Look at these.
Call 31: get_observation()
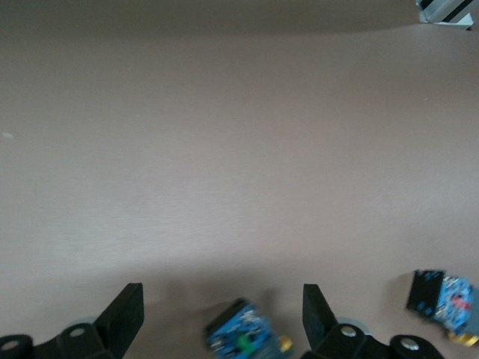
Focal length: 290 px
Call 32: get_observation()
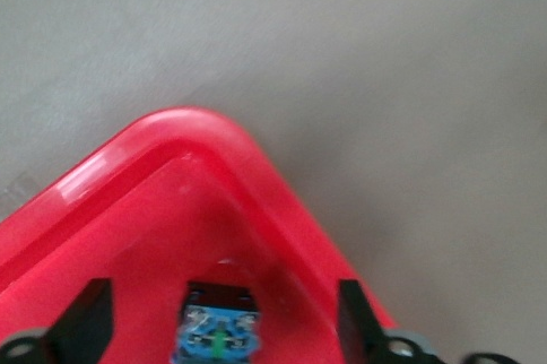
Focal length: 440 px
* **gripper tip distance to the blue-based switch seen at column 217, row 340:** 45 mm
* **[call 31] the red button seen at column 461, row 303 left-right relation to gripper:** right
